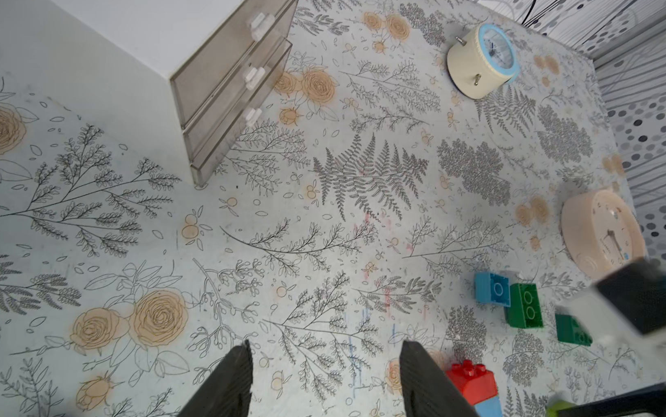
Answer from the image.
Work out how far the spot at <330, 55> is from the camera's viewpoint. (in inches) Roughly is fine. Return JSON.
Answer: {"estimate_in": 13}
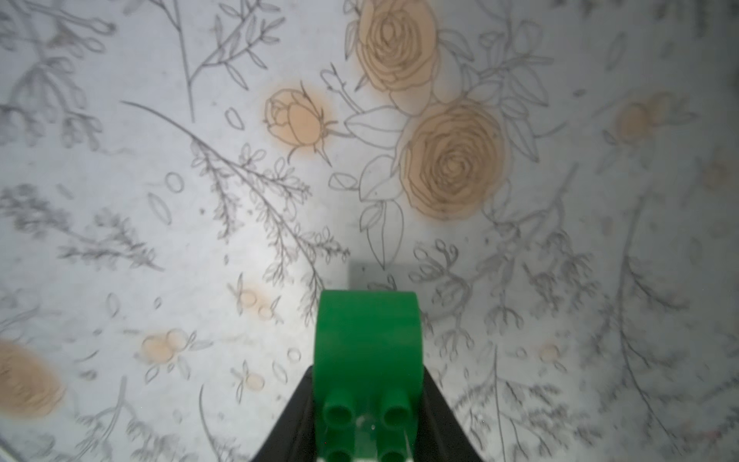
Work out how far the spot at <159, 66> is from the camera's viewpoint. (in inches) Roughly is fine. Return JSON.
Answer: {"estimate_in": 3}
